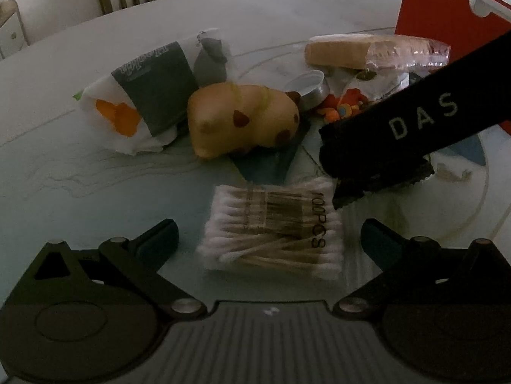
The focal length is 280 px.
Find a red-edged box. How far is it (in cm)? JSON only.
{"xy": [460, 15], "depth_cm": 24.7}
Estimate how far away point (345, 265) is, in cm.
15.0
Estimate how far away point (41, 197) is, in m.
0.165
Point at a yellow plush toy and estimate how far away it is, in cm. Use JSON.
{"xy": [234, 118], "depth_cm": 18.6}
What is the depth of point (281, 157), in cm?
20.4
